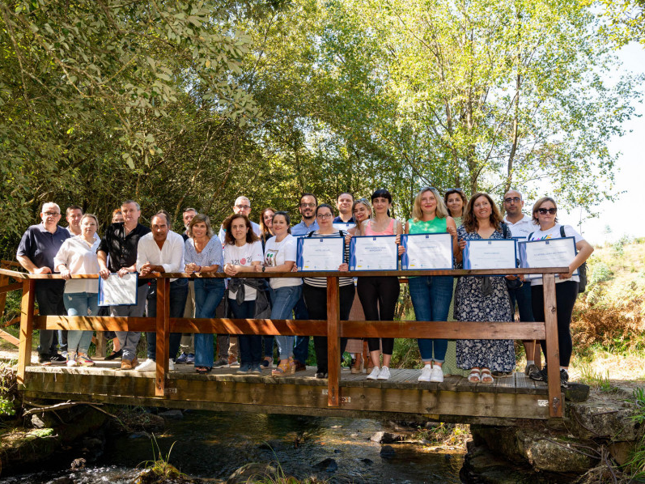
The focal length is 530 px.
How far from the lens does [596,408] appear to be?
17.3 feet

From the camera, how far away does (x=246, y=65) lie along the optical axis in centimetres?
1531

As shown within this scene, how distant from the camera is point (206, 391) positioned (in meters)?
5.90

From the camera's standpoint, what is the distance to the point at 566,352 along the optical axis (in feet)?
17.8

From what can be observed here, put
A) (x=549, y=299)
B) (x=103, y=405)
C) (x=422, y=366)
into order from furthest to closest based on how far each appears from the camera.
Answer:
(x=422, y=366) > (x=103, y=405) > (x=549, y=299)

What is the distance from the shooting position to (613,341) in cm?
900

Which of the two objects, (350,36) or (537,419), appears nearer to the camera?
(537,419)

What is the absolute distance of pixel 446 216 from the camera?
5592 mm

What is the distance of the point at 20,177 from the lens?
6.74 m

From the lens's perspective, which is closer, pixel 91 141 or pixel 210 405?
pixel 210 405

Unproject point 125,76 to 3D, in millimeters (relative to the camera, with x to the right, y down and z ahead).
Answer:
(-2664, -2231, 7020)

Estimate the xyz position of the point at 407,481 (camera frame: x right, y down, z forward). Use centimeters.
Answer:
(106, 299, 659)

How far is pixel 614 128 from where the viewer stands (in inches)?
616

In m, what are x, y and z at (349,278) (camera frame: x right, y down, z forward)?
(0.29, 0.39, 5.67)

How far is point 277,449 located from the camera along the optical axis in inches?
321

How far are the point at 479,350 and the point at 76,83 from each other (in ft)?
21.5

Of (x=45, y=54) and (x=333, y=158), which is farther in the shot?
(x=333, y=158)

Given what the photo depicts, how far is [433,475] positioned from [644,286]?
8199 mm

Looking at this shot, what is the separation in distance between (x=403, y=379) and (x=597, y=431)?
190 cm

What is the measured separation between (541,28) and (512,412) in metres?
12.9

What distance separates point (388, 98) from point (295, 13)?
3.82 m

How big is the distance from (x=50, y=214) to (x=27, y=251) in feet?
1.85

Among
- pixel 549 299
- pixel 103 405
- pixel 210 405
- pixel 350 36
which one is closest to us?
pixel 549 299
